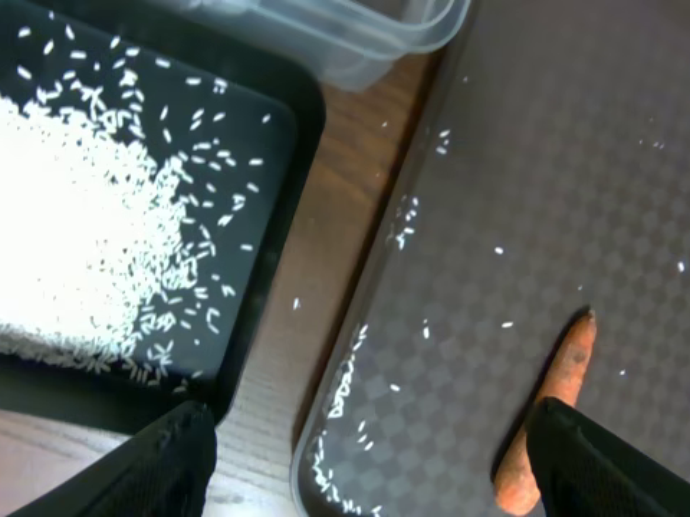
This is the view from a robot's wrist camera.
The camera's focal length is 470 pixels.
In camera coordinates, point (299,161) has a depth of 9.8 inches.
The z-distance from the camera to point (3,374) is 9.0 inches.
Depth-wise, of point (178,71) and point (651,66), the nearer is point (178,71).
